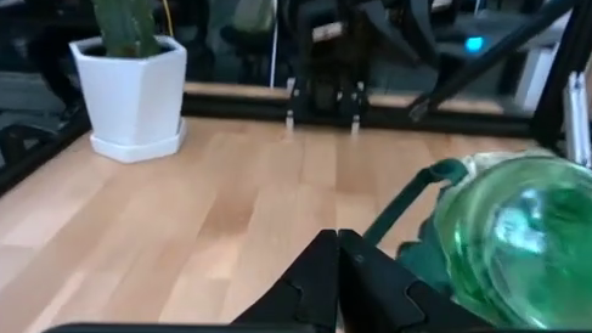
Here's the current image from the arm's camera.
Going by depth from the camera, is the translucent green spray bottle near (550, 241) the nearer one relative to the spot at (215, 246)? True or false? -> True
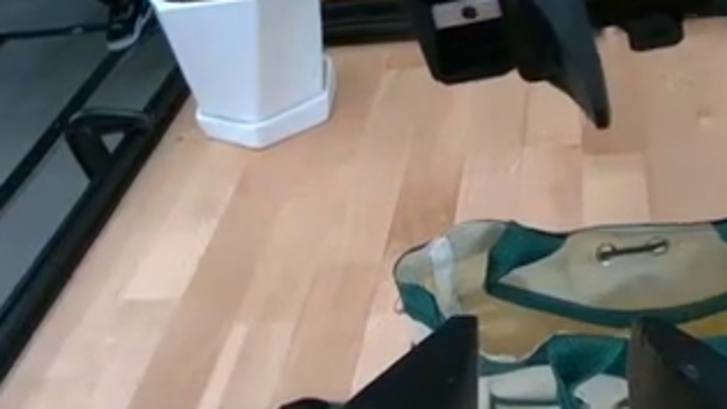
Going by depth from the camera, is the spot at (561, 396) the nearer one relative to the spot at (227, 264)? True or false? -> True
